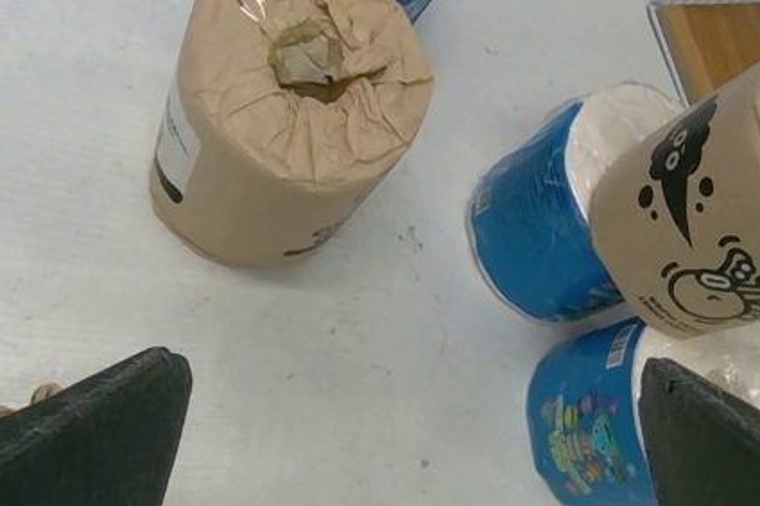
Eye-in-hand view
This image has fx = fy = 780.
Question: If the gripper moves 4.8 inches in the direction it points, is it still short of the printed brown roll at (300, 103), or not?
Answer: Yes

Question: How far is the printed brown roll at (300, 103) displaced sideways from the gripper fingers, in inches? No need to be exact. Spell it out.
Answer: Two inches to the left

